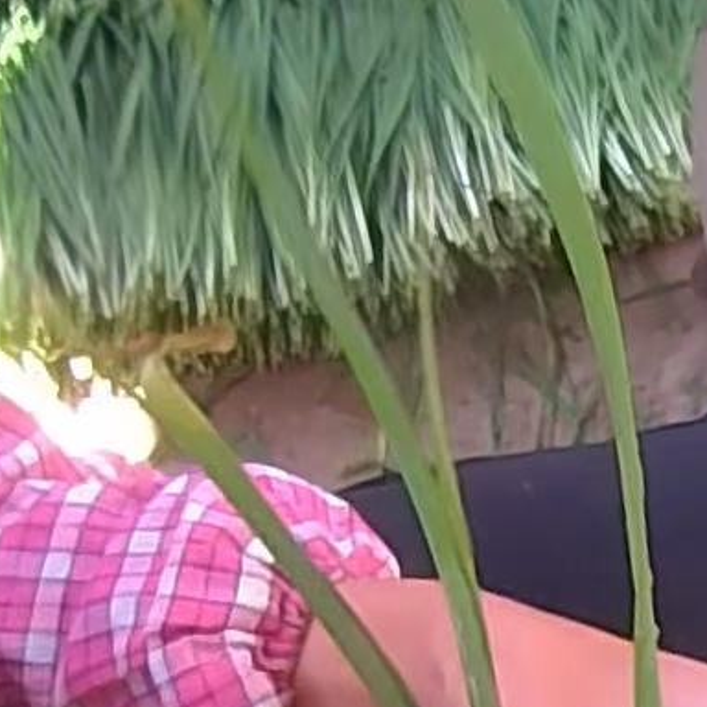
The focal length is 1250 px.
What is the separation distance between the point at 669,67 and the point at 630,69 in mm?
84

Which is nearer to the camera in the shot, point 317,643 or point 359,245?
point 317,643

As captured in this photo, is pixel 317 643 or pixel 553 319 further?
pixel 553 319

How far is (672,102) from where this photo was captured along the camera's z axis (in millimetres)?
939

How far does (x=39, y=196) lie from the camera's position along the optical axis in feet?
2.912

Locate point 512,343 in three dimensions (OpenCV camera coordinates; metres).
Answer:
(0.121, -0.008, 0.940)

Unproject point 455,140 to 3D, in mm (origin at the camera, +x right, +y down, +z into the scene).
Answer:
(74, -153, 892)

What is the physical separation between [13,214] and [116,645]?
2.166 ft

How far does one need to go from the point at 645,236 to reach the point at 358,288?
214 mm

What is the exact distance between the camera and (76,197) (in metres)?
0.906

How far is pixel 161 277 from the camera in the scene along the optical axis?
2.800 feet

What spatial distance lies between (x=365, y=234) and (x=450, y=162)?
7.9 centimetres

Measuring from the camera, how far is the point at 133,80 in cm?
97.7

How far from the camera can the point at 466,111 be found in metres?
0.891

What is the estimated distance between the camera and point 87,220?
2.932 feet

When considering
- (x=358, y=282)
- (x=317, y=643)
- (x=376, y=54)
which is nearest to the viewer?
(x=317, y=643)

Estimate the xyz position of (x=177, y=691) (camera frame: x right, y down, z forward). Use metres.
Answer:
(-0.034, 0.067, 0.254)

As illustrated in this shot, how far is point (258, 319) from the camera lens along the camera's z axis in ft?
2.883

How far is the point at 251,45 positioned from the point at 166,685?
784mm

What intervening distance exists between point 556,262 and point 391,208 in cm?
13.3

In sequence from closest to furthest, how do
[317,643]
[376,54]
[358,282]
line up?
[317,643]
[358,282]
[376,54]

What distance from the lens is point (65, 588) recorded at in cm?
29.3

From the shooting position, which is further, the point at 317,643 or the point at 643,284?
the point at 643,284
